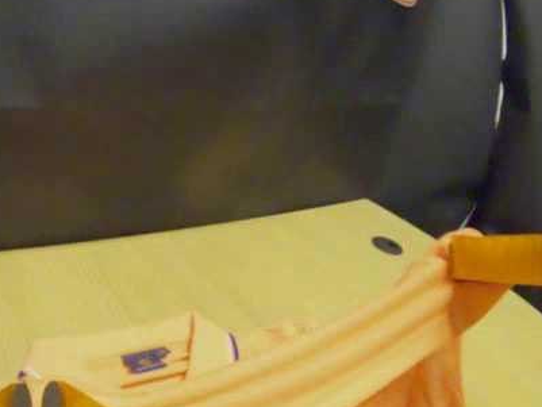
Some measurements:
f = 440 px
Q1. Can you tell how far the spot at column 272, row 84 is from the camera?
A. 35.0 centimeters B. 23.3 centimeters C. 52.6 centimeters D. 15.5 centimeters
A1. C.

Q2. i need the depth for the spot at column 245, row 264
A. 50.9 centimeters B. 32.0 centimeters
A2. A.

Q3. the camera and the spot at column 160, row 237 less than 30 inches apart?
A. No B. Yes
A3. B.

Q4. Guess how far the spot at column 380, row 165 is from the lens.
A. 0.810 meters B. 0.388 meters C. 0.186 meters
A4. A.

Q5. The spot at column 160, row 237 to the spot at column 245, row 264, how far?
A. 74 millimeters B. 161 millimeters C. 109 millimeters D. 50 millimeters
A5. C.

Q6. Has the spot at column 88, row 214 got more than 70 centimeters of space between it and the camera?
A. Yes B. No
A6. B.

